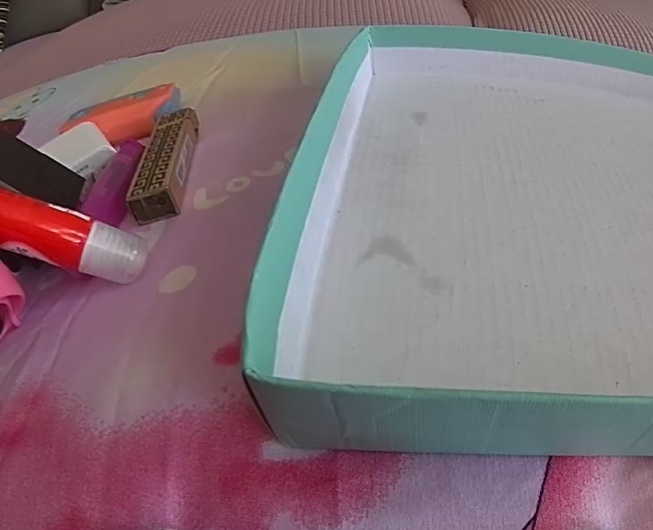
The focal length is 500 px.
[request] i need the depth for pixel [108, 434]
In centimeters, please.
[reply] I'd say 12.3 centimeters.
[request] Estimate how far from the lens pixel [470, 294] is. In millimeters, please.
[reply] The camera is 141 millimeters from pixel [470, 294].
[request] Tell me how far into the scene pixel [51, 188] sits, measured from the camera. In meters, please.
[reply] 0.185 meters from the camera.
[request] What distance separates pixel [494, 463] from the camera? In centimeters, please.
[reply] Pixel [494, 463] sits about 10.4 centimeters away.
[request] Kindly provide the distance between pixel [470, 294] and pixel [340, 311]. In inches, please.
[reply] Best guess: 1.5 inches.
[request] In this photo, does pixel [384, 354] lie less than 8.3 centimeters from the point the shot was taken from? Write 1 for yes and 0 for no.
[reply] 0
